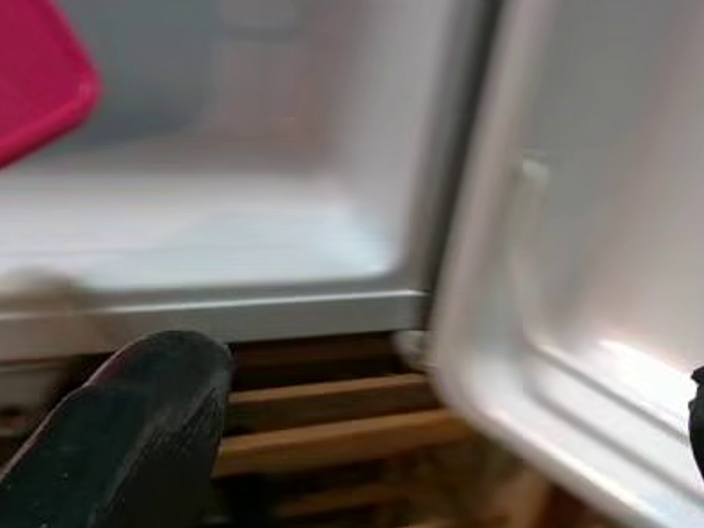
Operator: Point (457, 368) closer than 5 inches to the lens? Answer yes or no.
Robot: No
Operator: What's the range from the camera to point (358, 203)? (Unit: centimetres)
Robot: 36.0
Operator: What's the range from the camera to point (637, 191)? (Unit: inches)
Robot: 8.4
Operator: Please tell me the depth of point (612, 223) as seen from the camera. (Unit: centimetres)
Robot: 22.0
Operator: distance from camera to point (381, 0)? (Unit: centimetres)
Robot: 32.2
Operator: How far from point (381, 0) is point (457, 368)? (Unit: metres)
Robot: 0.182
